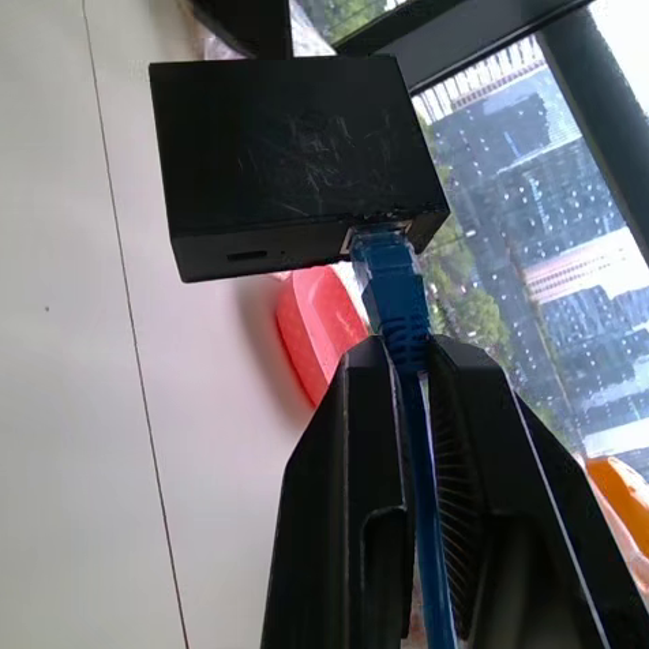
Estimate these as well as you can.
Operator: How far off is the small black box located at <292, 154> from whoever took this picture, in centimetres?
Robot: 11.0 centimetres
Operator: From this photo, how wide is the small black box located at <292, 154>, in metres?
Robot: 0.056 metres
